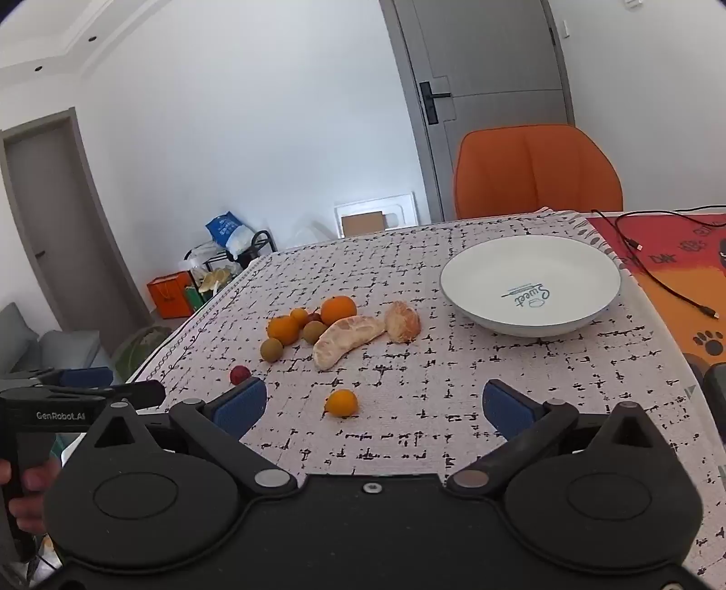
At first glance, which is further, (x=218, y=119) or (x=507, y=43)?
(x=218, y=119)

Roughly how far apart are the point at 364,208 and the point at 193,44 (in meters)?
1.627

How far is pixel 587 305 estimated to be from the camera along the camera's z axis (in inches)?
11.95

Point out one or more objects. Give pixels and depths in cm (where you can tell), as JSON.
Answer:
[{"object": "small dark-red round fruit", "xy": [239, 374]}, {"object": "small lone orange kumquat-like fruit", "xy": [341, 402], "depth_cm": 27.5}, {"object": "shallow white ceramic plate", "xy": [481, 267], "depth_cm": 41.2}]

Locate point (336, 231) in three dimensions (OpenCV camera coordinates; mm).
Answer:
(-221, -408, 2011)

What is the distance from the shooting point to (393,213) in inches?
73.38

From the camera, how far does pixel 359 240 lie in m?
0.662

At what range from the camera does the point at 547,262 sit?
0.392 m

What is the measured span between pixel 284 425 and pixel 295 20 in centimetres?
202.2

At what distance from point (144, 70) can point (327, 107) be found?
1.499m

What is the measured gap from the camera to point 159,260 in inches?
93.78

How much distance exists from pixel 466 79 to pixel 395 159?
60.0 cm

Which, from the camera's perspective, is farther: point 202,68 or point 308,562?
point 202,68

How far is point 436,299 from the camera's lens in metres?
0.412

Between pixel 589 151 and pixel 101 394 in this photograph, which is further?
pixel 589 151

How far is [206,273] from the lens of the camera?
2152mm

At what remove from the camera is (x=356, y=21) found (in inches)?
52.94

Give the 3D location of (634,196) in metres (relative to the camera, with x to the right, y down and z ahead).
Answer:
(1.036, -0.407, 1.001)
